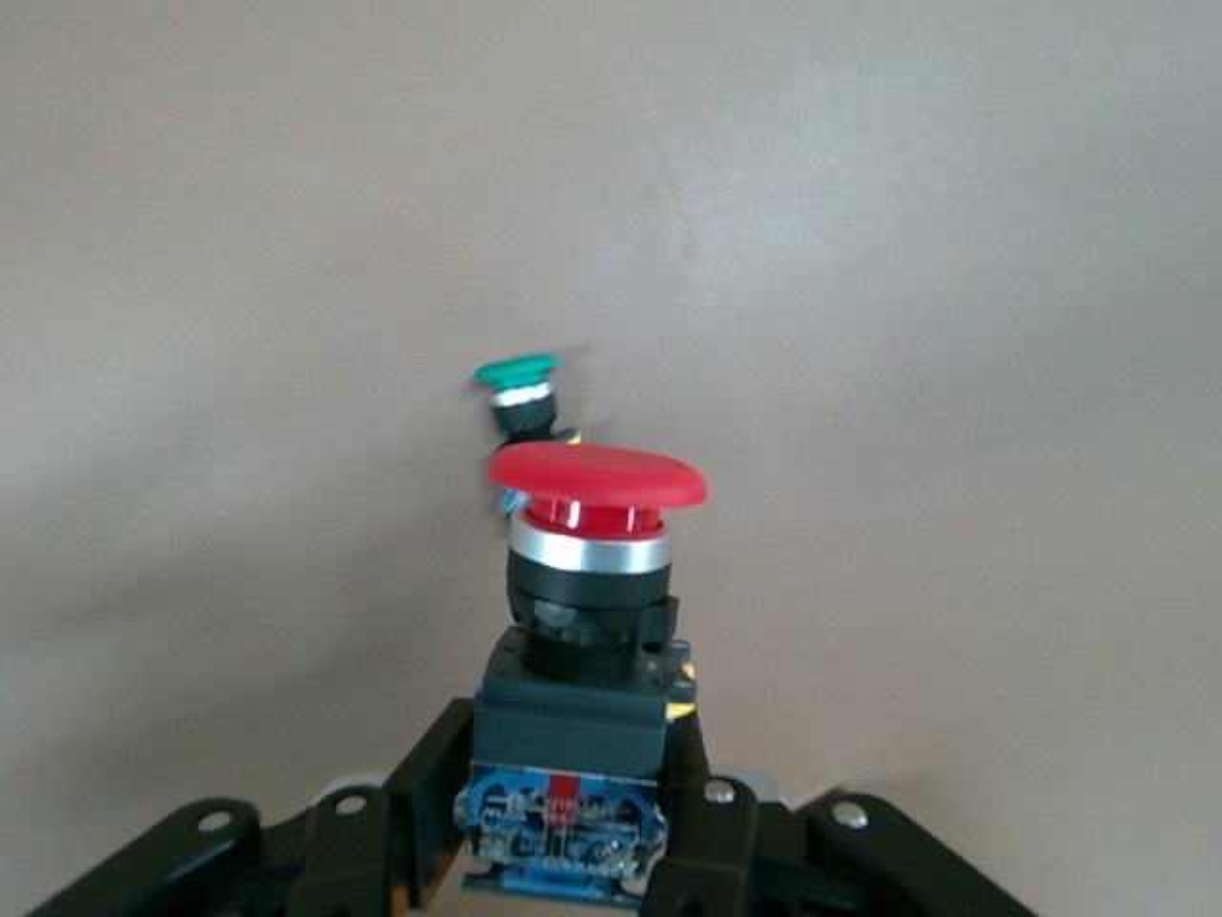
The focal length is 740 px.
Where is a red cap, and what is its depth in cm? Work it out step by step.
Pixel: (596, 478)
Opposite edges: (499, 485), (703, 498)
Size in pixels = √((703 - 499)² + (498 - 485)²) = 204 px
True size ≈ 3.6 cm
Depth = focal length × true size / size in pixels = 740 × 3.6 / 204 = 13.1 cm
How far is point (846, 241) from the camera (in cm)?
35.1
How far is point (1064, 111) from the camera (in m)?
0.346
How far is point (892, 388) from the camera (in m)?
0.362
